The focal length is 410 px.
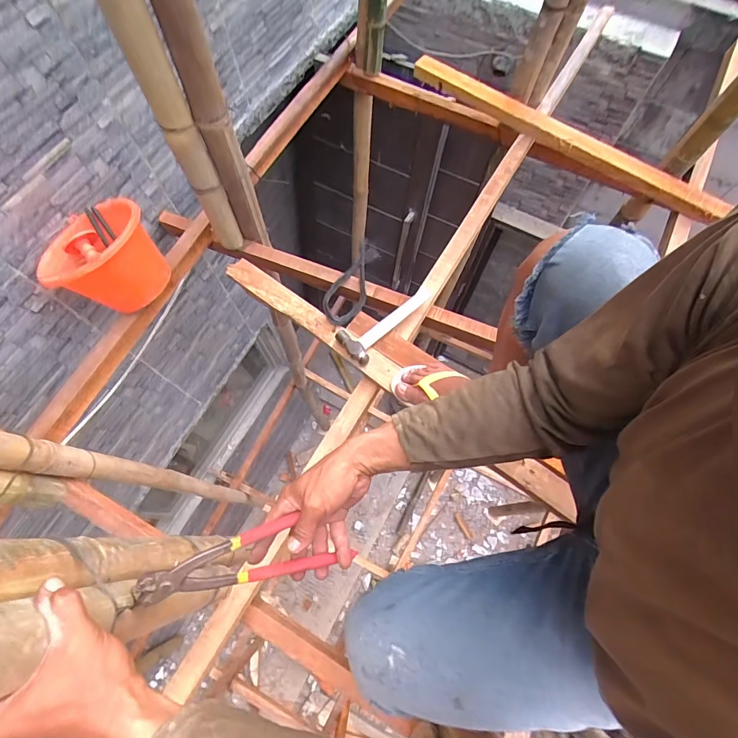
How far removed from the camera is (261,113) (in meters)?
1.484

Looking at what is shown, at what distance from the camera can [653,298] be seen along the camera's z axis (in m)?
0.289

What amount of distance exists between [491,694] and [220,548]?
1.146 ft

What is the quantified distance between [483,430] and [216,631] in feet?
2.193

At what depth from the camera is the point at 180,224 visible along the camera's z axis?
1186mm

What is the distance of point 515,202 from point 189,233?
179.9 cm

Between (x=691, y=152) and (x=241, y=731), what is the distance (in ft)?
4.804

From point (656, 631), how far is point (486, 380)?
0.247 meters

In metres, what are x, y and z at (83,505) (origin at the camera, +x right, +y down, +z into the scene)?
(-0.640, 0.306, 0.911)

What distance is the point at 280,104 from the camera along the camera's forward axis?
153.6 centimetres

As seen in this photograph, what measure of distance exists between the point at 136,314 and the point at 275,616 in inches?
30.41

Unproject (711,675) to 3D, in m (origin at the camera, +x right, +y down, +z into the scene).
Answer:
(0.168, 0.150, 0.199)

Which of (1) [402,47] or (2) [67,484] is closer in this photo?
(2) [67,484]

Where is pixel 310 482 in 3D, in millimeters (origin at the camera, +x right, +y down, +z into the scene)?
(-63, 123, 442)

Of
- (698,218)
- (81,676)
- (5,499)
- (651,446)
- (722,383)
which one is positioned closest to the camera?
(722,383)

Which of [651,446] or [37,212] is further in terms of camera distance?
[37,212]

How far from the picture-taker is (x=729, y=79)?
128.6 centimetres

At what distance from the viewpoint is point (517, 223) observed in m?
2.305

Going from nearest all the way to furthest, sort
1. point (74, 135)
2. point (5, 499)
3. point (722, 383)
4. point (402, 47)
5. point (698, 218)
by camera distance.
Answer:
point (722, 383) → point (5, 499) → point (74, 135) → point (698, 218) → point (402, 47)

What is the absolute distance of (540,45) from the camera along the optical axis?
3.484ft

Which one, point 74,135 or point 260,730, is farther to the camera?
point 74,135

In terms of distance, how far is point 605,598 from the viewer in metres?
0.319

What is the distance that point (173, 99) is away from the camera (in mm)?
746
